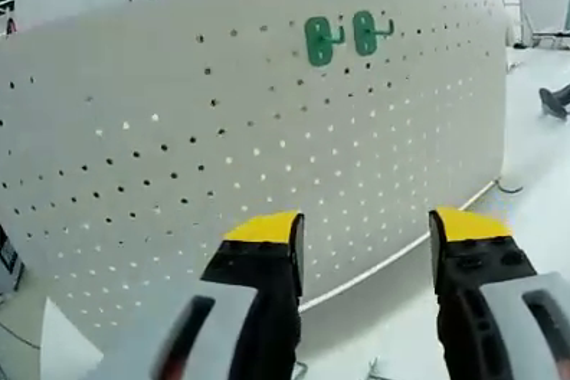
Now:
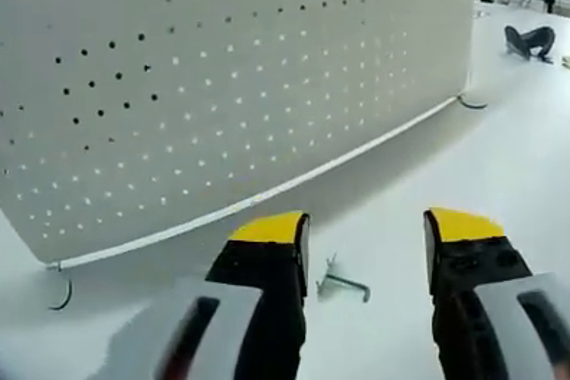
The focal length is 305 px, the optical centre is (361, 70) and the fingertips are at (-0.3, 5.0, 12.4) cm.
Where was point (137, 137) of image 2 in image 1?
[170, 235]
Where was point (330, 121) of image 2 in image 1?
[367, 223]
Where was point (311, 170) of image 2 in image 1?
[354, 275]
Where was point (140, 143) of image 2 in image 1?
[173, 240]
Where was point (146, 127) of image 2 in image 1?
[178, 226]
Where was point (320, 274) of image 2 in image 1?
[362, 375]
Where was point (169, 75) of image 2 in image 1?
[197, 181]
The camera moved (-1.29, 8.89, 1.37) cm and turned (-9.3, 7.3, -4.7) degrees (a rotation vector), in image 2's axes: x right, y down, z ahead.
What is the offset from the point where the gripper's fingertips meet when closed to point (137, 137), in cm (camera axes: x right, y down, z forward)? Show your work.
In image 1: (170, 235)
Lens distortion: too large to triangulate
Estimated depth ≈ 20.5 cm
Right of the camera ≈ -19.2 cm
Down from the camera ≈ 5.8 cm
Offset = (right, down, depth) - fingertips = (-19.2, 5.8, 20.5) - (-0.3, 5.0, 12.4) = (-18.9, 0.8, 8.1) cm
Between the fingers? no
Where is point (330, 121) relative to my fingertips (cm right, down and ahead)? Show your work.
In image 1: (367, 223)
Lens distortion: too large to triangulate
Estimated depth ≈ 35.3 cm
Right of the camera = (x - centre x) × depth / focal length = (330 - 361) × 35.3 / 305 = -3.6 cm
Down from the camera = (y - centre y) × depth / focal length = (121 - 70) × 35.3 / 305 = 5.9 cm
Offset = (right, down, depth) - fingertips = (-3.6, 5.9, 35.3) - (-0.3, 5.0, 12.4) = (-3.3, 0.9, 22.9) cm
Between the fingers? no
